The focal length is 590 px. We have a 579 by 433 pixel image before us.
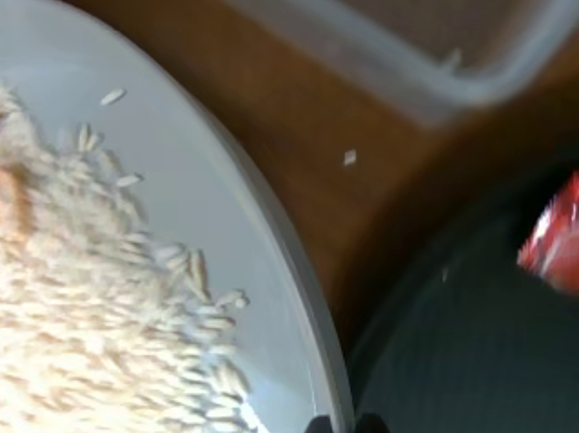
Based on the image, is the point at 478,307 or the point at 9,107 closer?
the point at 9,107

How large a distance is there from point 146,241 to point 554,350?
7.31 inches

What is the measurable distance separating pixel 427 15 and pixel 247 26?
0.08 meters

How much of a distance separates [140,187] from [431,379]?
0.539 ft

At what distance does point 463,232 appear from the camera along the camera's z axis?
9.44 inches

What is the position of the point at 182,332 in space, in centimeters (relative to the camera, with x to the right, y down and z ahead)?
(-2.2, 2.4, 12.3)

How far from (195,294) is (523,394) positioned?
17.4cm

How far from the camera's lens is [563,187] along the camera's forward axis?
23.5 centimetres

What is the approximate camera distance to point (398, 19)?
0.835 feet

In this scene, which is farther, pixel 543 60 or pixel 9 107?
pixel 543 60

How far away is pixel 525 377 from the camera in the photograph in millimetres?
237

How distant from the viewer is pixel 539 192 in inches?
9.36

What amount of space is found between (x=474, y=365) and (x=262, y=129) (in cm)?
13.5

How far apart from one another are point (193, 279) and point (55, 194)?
37 mm

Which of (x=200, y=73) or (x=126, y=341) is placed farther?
(x=200, y=73)

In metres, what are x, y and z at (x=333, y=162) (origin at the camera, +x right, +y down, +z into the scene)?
(0.019, -0.023, 0.255)

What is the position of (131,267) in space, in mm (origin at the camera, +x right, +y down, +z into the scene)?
(-32, 11, 127)

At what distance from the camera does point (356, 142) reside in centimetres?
25.4

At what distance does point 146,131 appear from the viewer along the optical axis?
0.12 metres

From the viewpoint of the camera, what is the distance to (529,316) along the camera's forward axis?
237mm

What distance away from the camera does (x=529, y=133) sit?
0.24 meters
